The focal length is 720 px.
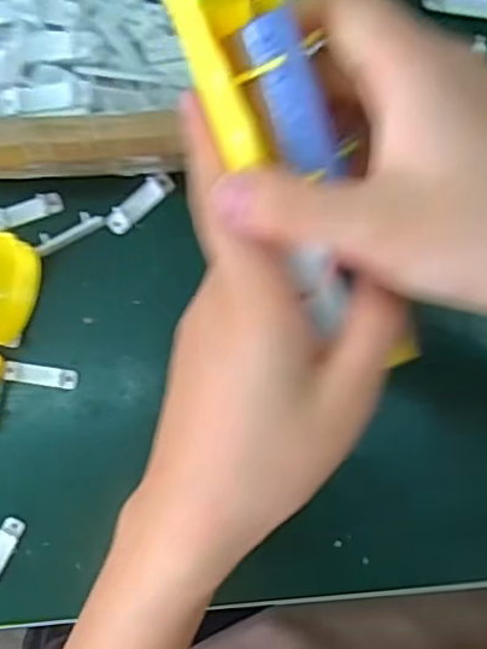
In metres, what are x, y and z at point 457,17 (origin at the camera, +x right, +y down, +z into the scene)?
(0.099, -0.141, 0.384)

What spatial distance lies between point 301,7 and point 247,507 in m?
0.16

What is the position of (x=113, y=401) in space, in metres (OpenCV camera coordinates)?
(-0.065, 0.039, 0.356)

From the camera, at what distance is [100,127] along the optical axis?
296mm

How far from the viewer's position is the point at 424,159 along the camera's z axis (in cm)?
22.1

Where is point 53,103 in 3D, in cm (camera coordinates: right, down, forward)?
(-7.7, -8.7, 30.2)

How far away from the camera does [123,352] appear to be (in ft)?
1.19

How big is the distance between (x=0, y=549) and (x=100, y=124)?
20.9cm

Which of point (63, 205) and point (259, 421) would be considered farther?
point (63, 205)

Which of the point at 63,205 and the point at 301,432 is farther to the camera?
the point at 63,205

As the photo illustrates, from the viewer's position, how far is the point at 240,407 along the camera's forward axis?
23.8cm

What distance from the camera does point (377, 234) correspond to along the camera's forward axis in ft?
0.72

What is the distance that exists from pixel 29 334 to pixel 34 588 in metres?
0.13

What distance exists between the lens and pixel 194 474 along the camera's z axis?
242 mm

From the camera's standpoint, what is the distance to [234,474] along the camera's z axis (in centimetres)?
23.6

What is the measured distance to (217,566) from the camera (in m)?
0.24

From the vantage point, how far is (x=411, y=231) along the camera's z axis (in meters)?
0.22

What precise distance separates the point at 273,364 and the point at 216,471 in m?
0.04

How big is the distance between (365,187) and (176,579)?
14.1 cm

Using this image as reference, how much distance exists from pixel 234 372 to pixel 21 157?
0.444 feet
